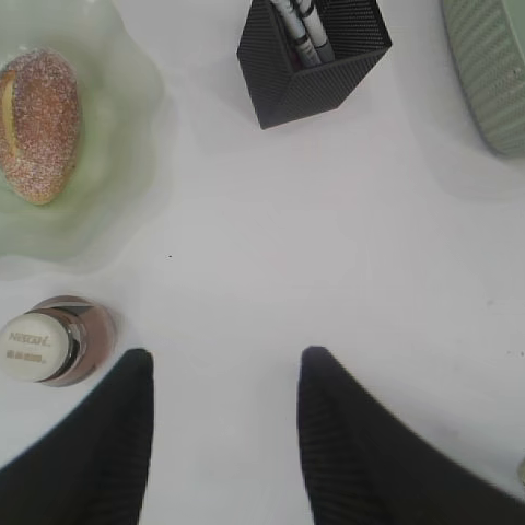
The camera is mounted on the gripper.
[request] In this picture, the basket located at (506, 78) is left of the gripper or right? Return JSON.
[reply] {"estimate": "right"}
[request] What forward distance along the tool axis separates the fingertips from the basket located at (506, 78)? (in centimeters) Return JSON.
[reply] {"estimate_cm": 33}
